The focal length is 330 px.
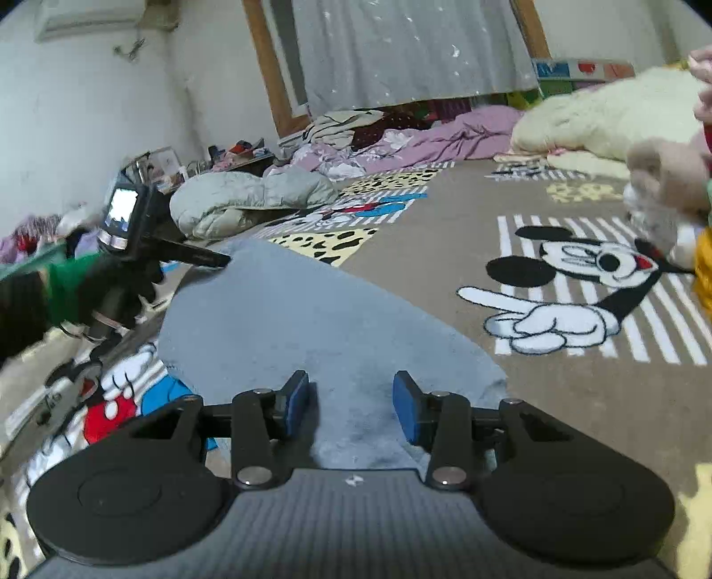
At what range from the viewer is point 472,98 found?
4.060ft

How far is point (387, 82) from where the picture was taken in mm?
1310

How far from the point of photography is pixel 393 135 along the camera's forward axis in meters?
1.165

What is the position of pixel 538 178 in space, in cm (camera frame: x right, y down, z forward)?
(39.2, -25.6, 58.3)

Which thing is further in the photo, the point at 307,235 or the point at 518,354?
the point at 307,235

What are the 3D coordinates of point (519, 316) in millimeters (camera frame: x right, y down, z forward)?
(118, 12, 214)

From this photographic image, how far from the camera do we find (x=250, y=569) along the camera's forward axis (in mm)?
34

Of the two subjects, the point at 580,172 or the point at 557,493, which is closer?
the point at 557,493

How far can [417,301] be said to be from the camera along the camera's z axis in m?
0.269

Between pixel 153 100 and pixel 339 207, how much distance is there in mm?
1948

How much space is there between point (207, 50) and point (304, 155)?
1.359 m

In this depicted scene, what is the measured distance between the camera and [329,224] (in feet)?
1.923

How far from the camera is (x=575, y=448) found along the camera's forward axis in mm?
55

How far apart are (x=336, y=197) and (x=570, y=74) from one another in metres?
1.241

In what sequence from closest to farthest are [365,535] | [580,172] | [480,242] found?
[365,535] < [480,242] < [580,172]

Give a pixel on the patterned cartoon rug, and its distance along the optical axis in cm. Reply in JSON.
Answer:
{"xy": [556, 285], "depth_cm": 23.2}

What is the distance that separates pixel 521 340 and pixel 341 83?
1.624 m

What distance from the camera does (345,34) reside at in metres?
1.226
